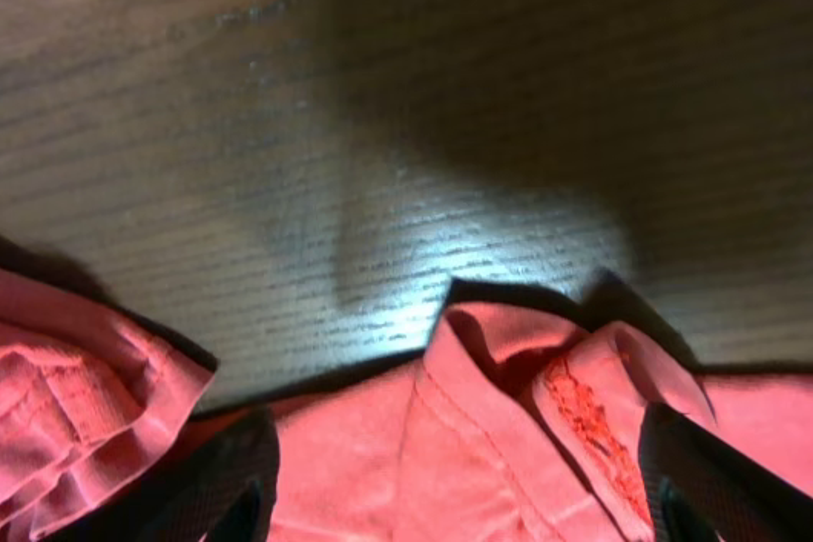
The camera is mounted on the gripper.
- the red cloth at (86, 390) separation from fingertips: 92 millimetres.
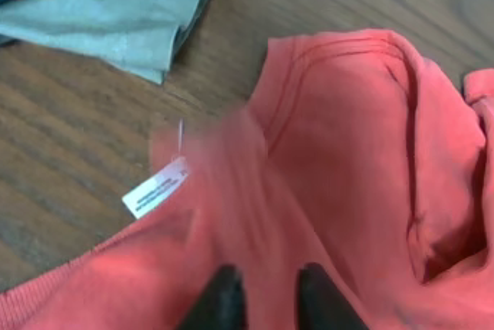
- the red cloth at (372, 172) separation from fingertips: 134 millimetres.
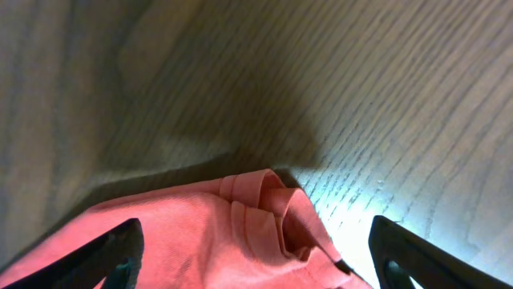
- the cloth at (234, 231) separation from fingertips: 13 millimetres.
